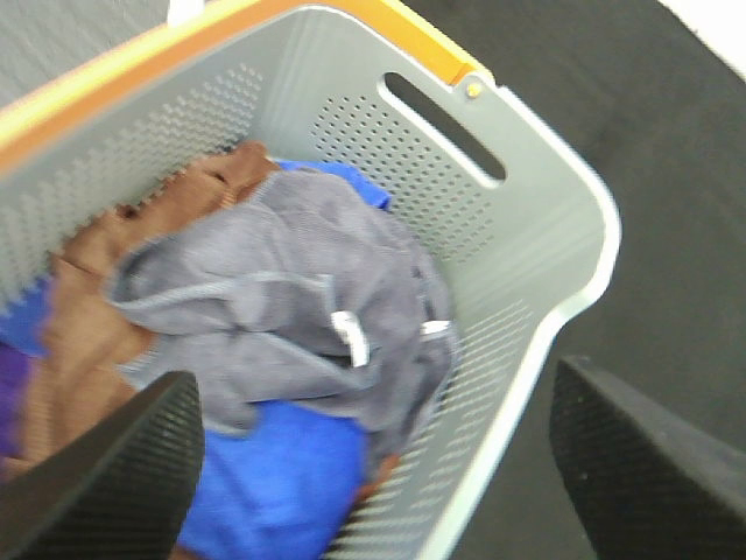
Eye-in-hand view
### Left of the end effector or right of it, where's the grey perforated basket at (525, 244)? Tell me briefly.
From what I can see, right.

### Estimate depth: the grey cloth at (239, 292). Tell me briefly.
Depth: 32.9 cm.

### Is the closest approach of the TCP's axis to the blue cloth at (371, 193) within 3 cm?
No

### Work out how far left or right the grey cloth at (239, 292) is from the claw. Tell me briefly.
Looks like 7.2 cm to the left.

